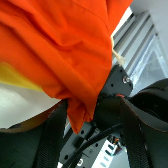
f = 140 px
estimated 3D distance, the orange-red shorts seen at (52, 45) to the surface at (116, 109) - 0.12 m
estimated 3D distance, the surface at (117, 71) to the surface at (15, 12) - 0.20 m
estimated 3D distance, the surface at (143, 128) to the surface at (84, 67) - 0.08 m
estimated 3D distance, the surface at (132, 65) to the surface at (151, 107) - 0.20 m
